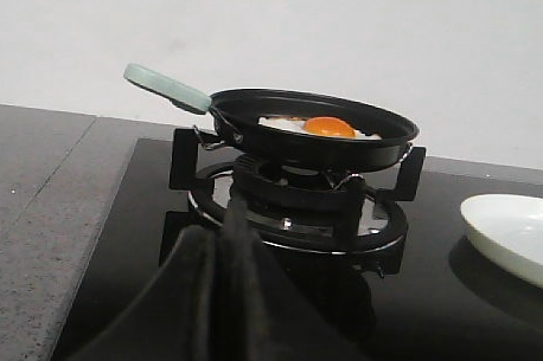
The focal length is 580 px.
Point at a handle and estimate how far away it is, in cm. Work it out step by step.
Position in the image: (189, 98)
Edge pixels: (125, 70), (208, 107)
Size in the image = sqrt((208 - 125)**2 + (107 - 70)**2) = 91 px
True size ~ 6.2 cm
Distance from the camera = focal length * true size / size in the image = 580 * 6.2 / 91 = 39.5 cm
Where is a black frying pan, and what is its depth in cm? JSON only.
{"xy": [230, 123], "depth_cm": 40.5}
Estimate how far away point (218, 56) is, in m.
0.716
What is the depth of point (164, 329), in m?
0.072
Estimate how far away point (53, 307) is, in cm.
30.7
